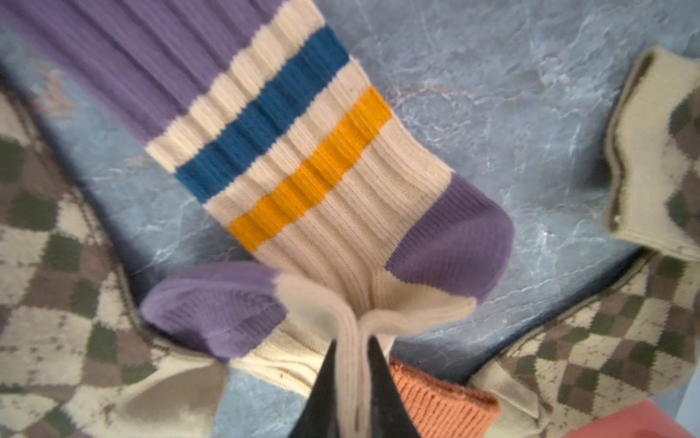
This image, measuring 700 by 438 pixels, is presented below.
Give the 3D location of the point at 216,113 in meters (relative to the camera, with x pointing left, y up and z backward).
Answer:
(0.043, 0.029, -0.078)

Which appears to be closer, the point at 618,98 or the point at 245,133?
the point at 245,133

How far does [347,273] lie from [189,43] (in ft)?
0.280

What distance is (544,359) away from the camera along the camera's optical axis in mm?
131

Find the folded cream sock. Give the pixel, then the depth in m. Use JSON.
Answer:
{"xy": [341, 243], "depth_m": 0.093}

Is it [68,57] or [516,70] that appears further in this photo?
[516,70]

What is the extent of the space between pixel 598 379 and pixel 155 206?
0.769 ft

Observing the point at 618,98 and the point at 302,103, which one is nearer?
the point at 302,103

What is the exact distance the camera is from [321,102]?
3.23 inches

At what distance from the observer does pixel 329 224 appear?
0.091 m

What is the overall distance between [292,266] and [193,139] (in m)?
0.051

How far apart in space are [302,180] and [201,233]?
0.142 ft

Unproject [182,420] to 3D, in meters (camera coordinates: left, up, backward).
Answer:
(0.063, -0.072, -0.091)

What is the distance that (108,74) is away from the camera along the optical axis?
7.1 centimetres

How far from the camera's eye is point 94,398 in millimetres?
89

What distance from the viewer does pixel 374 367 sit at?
0.073 m

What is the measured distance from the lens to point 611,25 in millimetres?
93

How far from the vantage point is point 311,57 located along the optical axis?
0.078 metres
